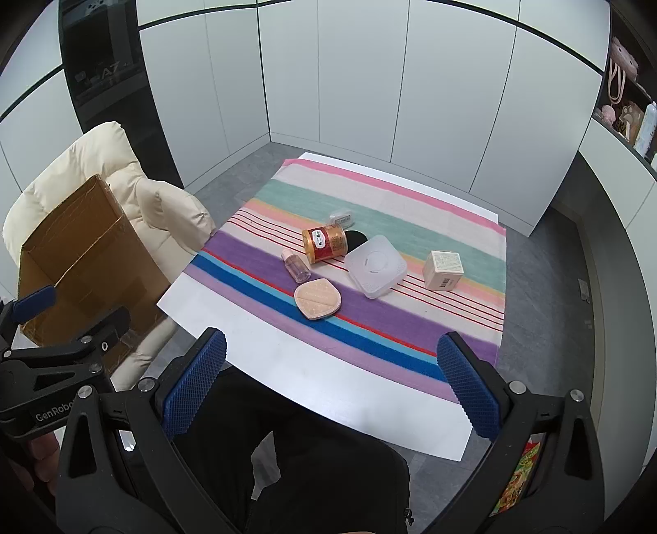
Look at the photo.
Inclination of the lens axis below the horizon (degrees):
55 degrees
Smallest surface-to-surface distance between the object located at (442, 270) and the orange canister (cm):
13.2 centimetres
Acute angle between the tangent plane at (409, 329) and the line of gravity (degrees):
89 degrees
